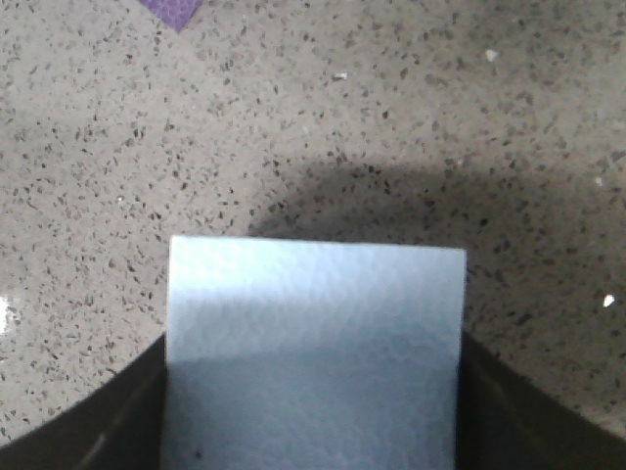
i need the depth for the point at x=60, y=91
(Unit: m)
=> about 0.177 meters
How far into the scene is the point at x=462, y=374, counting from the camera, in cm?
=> about 9.3 centimeters
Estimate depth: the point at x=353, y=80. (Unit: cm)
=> about 15.8 centimeters
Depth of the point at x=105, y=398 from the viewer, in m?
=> about 0.079 meters
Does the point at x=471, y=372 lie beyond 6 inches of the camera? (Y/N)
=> N
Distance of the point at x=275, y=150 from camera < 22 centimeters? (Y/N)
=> Y
